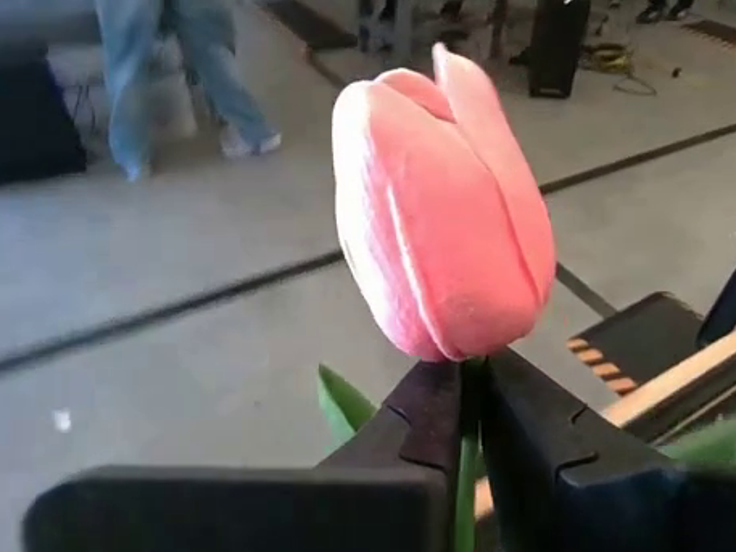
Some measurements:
the pink tulip @ (x=442, y=210) camera depth: 0.3 ft
the spot at (x=50, y=298) camera depth: 6.1 ft
the spot at (x=342, y=13) camera depth: 13.7 ft
the spot at (x=533, y=121) camera depth: 9.3 ft
the spot at (x=559, y=123) camera depth: 9.3 ft
the spot at (x=379, y=399) camera depth: 4.9 ft
the spot at (x=595, y=237) camera distance: 6.7 ft
